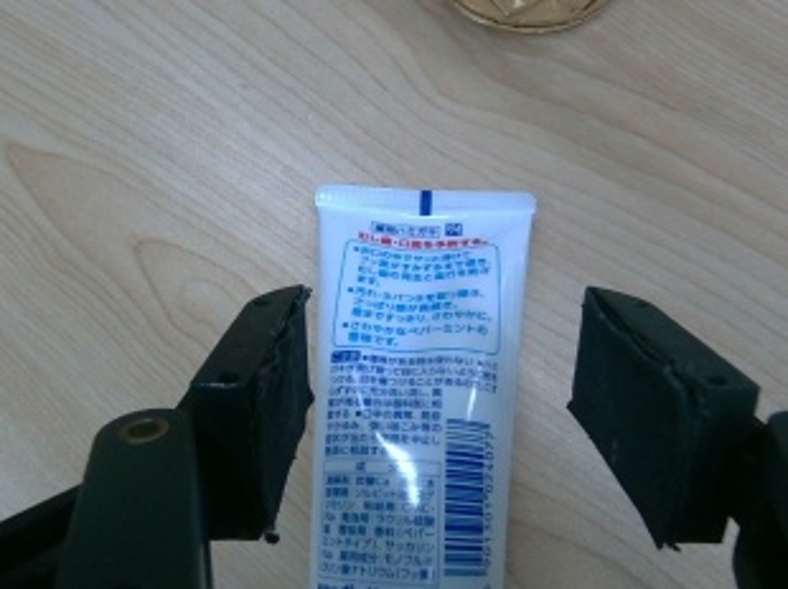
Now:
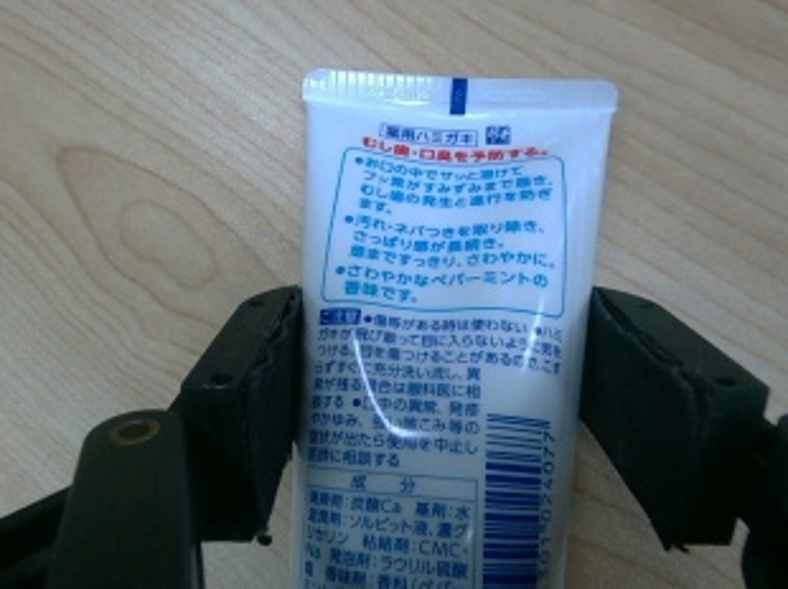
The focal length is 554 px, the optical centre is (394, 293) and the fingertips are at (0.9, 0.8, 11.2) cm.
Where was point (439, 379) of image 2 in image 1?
[414, 396]
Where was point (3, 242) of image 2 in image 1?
[93, 309]
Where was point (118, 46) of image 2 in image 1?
[181, 169]
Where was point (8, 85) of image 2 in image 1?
[101, 196]
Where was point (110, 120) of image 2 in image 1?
[174, 221]
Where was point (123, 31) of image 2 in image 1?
[185, 158]
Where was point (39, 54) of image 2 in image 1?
[123, 174]
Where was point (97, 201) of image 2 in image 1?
[164, 279]
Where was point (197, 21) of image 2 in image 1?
[238, 150]
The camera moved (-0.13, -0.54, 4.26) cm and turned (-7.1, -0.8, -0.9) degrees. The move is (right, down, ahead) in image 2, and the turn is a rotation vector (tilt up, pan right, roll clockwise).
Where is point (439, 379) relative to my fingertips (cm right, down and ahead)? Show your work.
In image 1: (414, 396)
Lens distortion: small
Without the rotation = (414, 396) rotated by (7.1, 0.8, 0.9) degrees = (420, 327)
Shift in y = 327 - 379 = -52 px
Pixels from centre = 327 - 293 = 34 px
Depth = (focal length * move down - pixels from centre * move ahead) / shift = (554 * (-0.54) - 34 * 4.26) / (-52) = (-299.16 - 144.84) / (-52) = -444 / (-52) = 8.5 cm
Right of the camera = (x - centre x) * depth / focal length = (439 - 394) * 8.5 / 554 = 0.7 cm
Down from the camera = (y - centre y) * depth / focal length = (379 - 293) * 8.5 / 554 = 1.3 cm
From the fingertips = (right, down, depth) - fingertips = (0.7, 1.3, 8.5) - (0.9, 0.8, 11.2) = (-0.2, 0.5, -2.7) cm
Is that point where the fingertips would close? maybe
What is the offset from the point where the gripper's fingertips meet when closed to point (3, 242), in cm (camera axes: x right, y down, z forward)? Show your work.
In image 1: (93, 309)
Lens distortion: small
Without the rotation = (93, 309) rotated by (7.1, 0.8, 0.9) degrees = (102, 236)
Shift in x = 102 - 3 = 99 px
Pixels from centre = 102 - 394 = -292 px
Depth = (focal length * move right - pixels from centre * move ahead) / shift = (554 * (-0.13) - (-292) * 4.26) / 99 = (-72.02 - (-1243.92)) / 99 = 1171.9 / 99 = 11.8 cm
Right of the camera = (x - centre x) * depth / focal length = (3 - 394) * 11.8 / 554 = -8.3 cm
Down from the camera = (y - centre y) * depth / focal length = (242 - 293) * 11.8 / 554 = -1.1 cm
From the fingertips = (right, down, depth) - fingertips = (-8.3, -1.1, 11.8) - (0.9, 0.8, 11.2) = (-9.2, -1.9, 0.6) cm
Is that point where the fingertips would close? no
